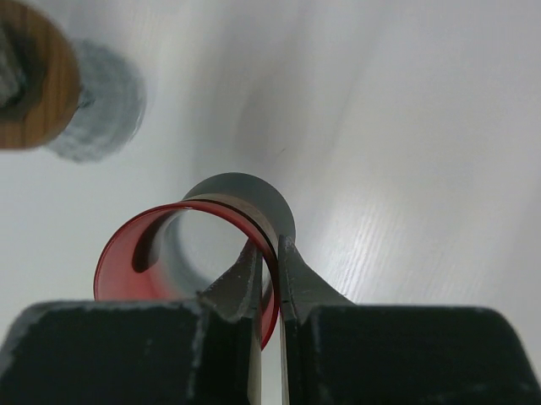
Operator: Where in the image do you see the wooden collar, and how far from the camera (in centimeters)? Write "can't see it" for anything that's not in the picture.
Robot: (40, 82), 21.4 cm
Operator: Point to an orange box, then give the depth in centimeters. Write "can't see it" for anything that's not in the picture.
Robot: can't see it
